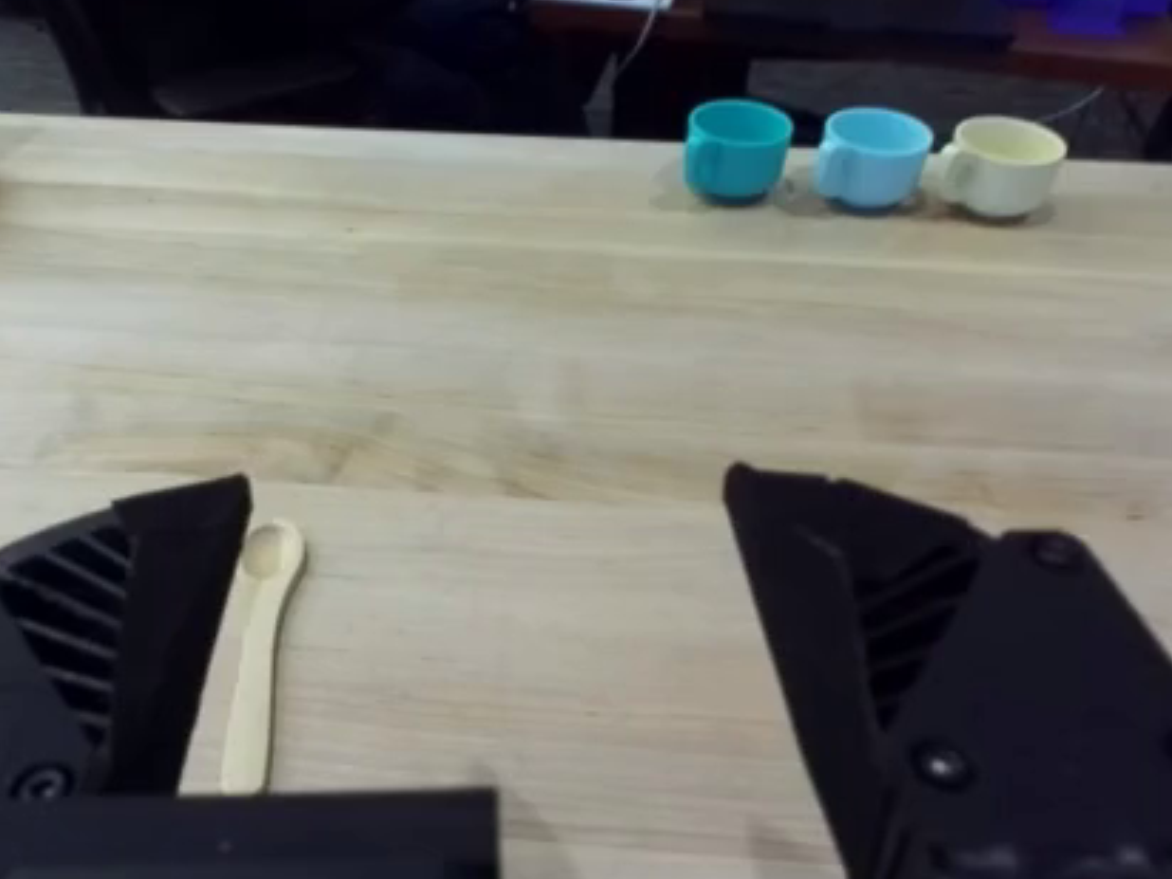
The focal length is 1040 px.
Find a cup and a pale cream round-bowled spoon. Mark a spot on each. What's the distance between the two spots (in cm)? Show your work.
Cup: at (880, 140), depth ≈ 59.7 cm
Pale cream round-bowled spoon: at (274, 561), depth ≈ 37.2 cm
Difference across the image ≈ 36.8 cm
Depth difference = 59.7 − 37.2 = 22.5 cm
Straight-line distance = √(difference across the image² + depth difference²) = √(36.8² + 22.5²) = 43.1 cm
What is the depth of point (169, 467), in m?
0.41
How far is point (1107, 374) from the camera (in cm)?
46.2
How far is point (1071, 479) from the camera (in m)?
0.41
